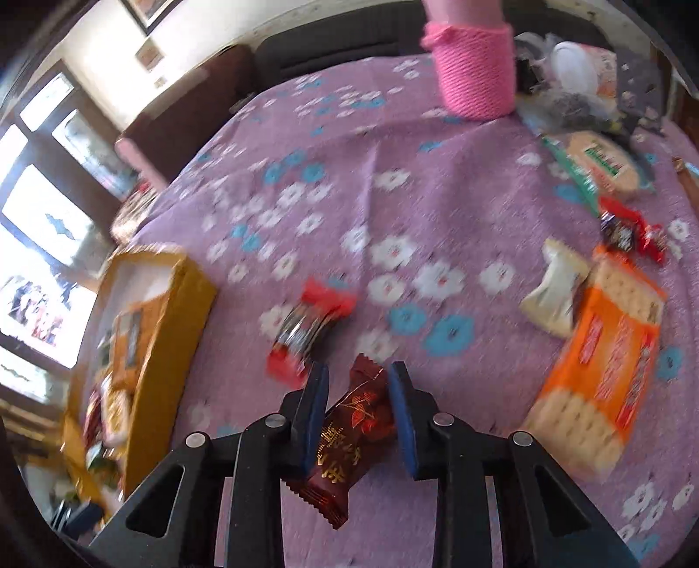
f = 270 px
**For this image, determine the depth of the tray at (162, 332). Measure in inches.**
~6.1 inches

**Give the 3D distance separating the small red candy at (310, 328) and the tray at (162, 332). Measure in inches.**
~4.5 inches

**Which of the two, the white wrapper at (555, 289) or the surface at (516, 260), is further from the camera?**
The surface at (516, 260)

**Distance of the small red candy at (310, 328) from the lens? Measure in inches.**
~5.8 inches

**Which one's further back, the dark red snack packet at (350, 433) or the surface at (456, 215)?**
The surface at (456, 215)

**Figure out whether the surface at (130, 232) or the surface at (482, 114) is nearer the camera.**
The surface at (482, 114)

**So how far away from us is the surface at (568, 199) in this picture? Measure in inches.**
~5.4 inches

